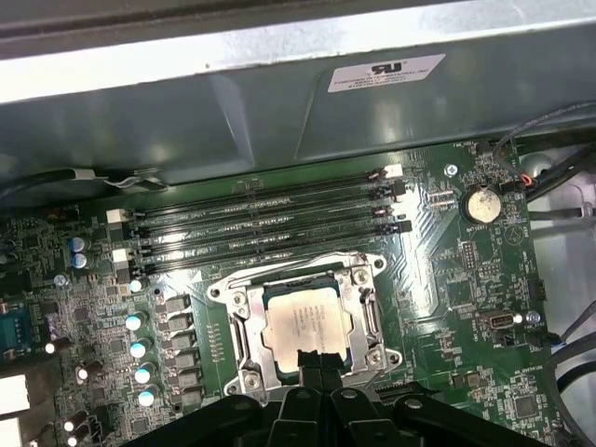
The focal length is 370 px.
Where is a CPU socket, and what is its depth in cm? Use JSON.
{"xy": [311, 304], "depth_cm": 20.4}
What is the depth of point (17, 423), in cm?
17.5
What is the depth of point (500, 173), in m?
0.221
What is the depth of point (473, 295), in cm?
21.9
